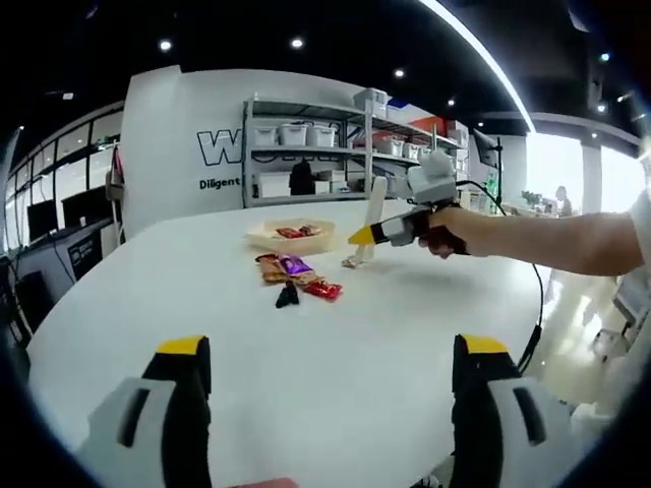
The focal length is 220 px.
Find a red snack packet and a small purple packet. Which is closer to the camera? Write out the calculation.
Red snack packet: pixel (321, 289), depth ≈ 26.9 cm
Small purple packet: pixel (292, 264), depth ≈ 32.9 cm
Compare the depths: 26.9 < 32.9
Answer: red snack packet
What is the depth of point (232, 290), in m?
0.27
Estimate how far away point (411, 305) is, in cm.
24.1
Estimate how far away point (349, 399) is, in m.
0.12
